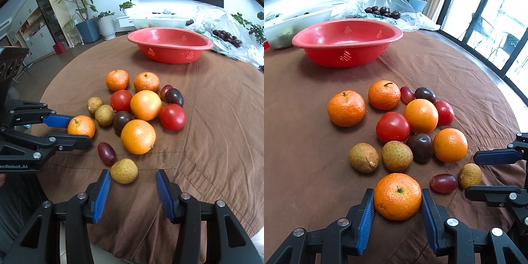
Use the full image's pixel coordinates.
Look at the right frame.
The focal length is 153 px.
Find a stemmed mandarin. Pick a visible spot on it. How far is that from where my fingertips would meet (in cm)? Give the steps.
Where the fingertips would meet: pixel (397, 194), depth ≈ 13.1 cm
Stemmed mandarin: pixel (397, 196), depth ≈ 10.4 cm
Forward = object depth - fingertip depth = 10.4 - 13.1 = -2.7 cm
Right of the fingertips ≈ 0.0 cm
Down from the fingertips ≈ -0.6 cm
Distance = sqrt(forward^2 + right^2 + down^2) = sqrt((-2.7)^2 + 0.0^2 + (-0.6)^2) = 2.8 cm
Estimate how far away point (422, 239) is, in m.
0.121
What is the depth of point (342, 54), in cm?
17.1
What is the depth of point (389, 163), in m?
0.133
